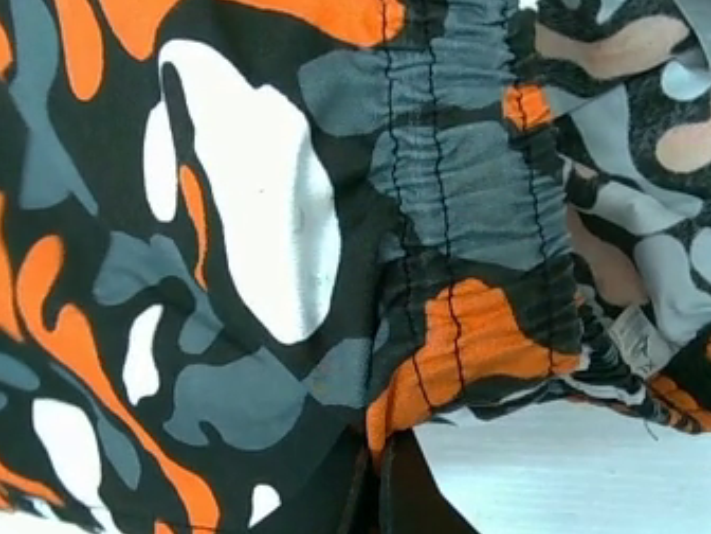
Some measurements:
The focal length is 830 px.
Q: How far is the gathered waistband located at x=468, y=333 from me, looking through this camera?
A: 13.2 cm, roughly.
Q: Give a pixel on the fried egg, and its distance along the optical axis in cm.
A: This image doesn't seem to have a fried egg in it.
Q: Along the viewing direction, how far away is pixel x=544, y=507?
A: Looks like 29.9 cm.
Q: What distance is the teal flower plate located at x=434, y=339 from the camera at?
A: I can't find the teal flower plate in this picture.
